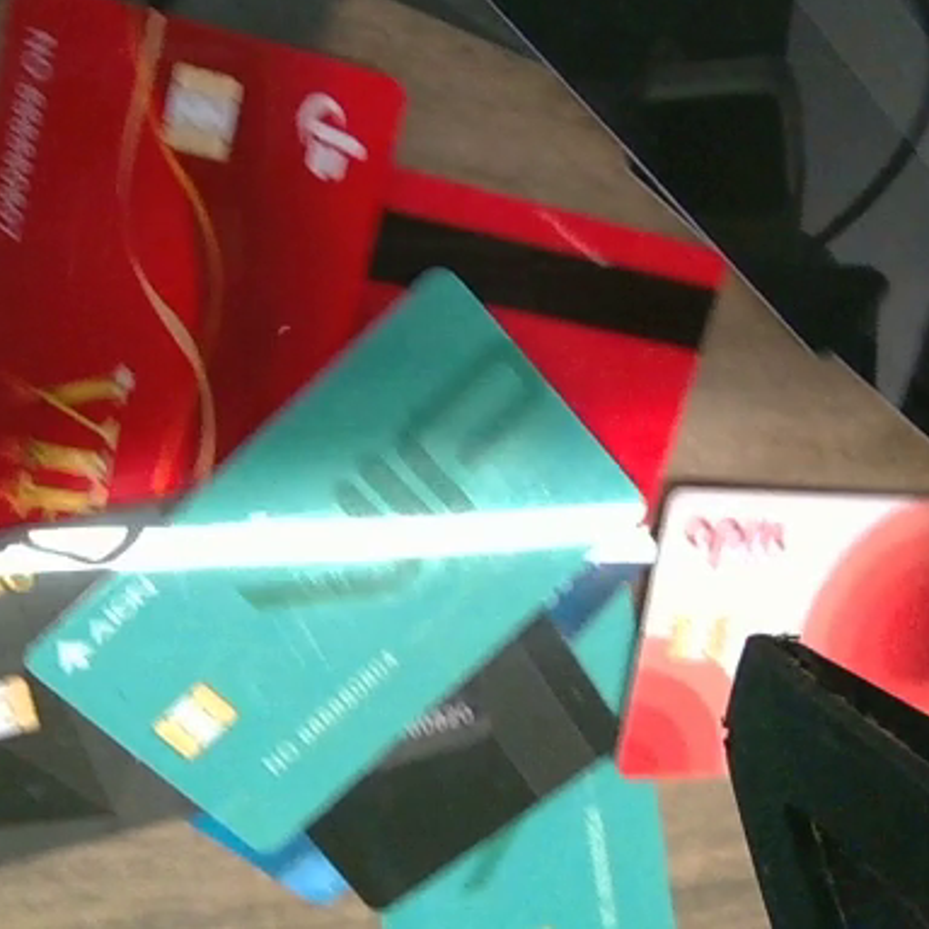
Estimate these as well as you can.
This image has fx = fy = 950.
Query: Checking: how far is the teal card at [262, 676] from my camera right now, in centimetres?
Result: 14.7 centimetres or so.
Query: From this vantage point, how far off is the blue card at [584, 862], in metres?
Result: It's about 0.172 metres away.
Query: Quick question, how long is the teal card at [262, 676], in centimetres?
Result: Roughly 8.5 centimetres at its longest.
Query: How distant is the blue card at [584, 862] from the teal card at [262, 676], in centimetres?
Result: I get 7.5 centimetres.
